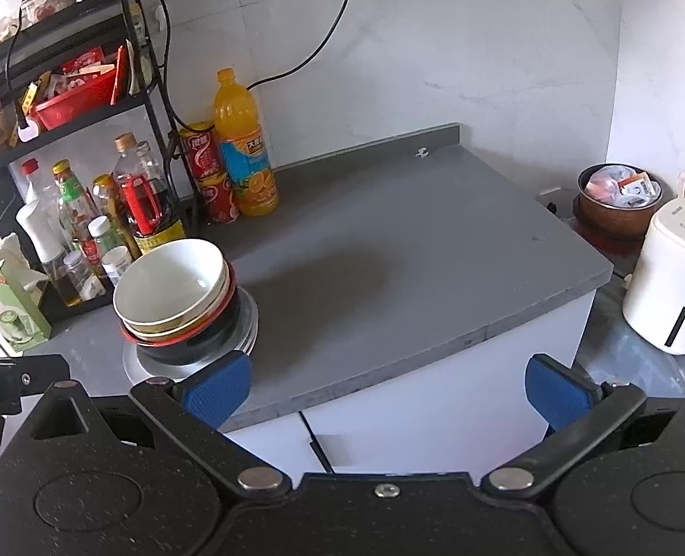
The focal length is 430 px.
The distance from the camera to the white appliance at (684, 275) is 56 cm.
Measured from the camera, point (499, 325) is 53 cm away.
The extra depth of the copper pot at (618, 201) over the bowls at (174, 289) is 31 cm.
The distance from the camera to point (121, 67) is 50 cm.
For point (670, 123) versus point (360, 483), closer to the camera is point (360, 483).
Comparing point (319, 221) and point (595, 480), the smaller distance from the camera belongs to point (595, 480).
